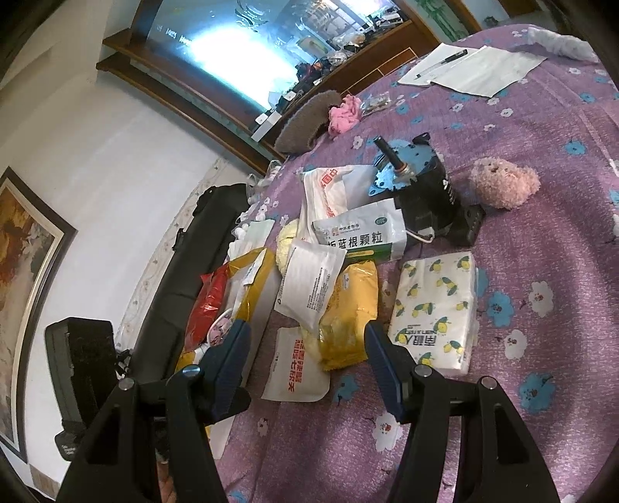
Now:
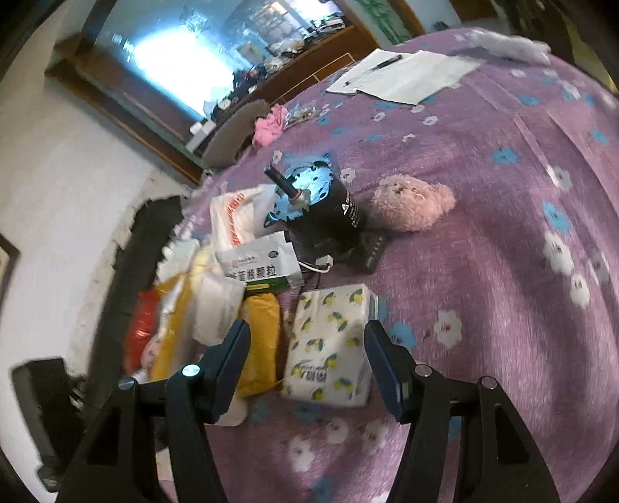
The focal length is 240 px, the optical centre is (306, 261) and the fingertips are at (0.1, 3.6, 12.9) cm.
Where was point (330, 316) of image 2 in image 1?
[439, 281]
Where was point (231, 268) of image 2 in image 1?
[330, 236]
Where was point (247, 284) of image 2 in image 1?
[348, 251]
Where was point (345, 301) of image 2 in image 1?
[453, 267]
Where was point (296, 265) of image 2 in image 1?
[403, 233]
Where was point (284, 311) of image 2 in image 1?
[382, 282]
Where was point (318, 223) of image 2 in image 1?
[422, 194]
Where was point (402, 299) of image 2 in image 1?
[500, 271]
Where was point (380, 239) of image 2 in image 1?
[477, 214]
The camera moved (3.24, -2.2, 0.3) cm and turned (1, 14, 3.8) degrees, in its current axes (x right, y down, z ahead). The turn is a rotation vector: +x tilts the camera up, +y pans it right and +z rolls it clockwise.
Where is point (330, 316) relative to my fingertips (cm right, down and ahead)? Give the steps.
Same point in image 1: (439, 281)
Lens distortion: too large to triangulate
Estimated depth ≈ 13.7 cm
Right of the camera = (x − centre x) × depth / focal length = (330 − 306) × 13.7 / 240 = 1.4 cm
Down from the camera = (y − centre y) × depth / focal length = (316 − 261) × 13.7 / 240 = 3.1 cm
From the fingertips = (right, down, depth) − fingertips = (1.4, 3.1, 13.7) − (0.1, 3.6, 12.9) = (1.3, -0.5, 0.8) cm
Is that point where the fingertips would close? maybe
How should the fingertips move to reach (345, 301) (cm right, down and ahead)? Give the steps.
Same point in image 1: (453, 267)
Lens distortion: noticeable, but triangulation still works here
With the camera's turn undone = (453, 267) rotated by (-1, -14, -3.8) degrees = (382, 263)
Shift in y = 263 − 301 = -38 px
Pixels from centre = 263 − 261 = 2 px
Depth = (focal length × move down − pixels from centre × move ahead) / shift = (240 × (-2.2) − 2 × 0.3) / (-38) = (-528 − 0.6) / (-38) = -528.6 / (-38) = 13.9 cm
Right of the camera = (x − centre x) × depth / focal length = (345 − 306) × 13.9 / 240 = 2.3 cm
Down from the camera = (y − centre y) × depth / focal length = (301 − 261) × 13.9 / 240 = 2.3 cm
From the fingertips = (right, down, depth) − fingertips = (2.3, 2.3, 13.9) − (0.1, 3.6, 12.9) = (2.2, -1.3, 1.0) cm
Is that point where the fingertips would close? maybe
